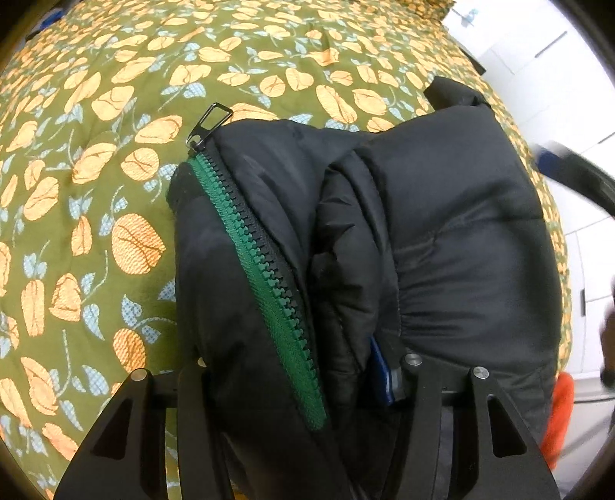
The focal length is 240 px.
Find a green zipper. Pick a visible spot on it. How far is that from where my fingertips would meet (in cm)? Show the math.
Where the fingertips would meet: pixel (305, 317), depth ≈ 13.1 cm
Green zipper: pixel (254, 254), depth ≈ 8.0 cm
Forward = object depth - fingertip depth = 8.0 - 13.1 = -5.1 cm
Right of the fingertips ≈ -1.7 cm
Down from the fingertips ≈ -3.5 cm
Total distance = √(forward² + right² + down²) = √((-5.1)² + (-1.7)² + (-3.5)²) = 6.4 cm
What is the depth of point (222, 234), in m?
0.083
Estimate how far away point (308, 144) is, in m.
0.132
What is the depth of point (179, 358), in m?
0.109
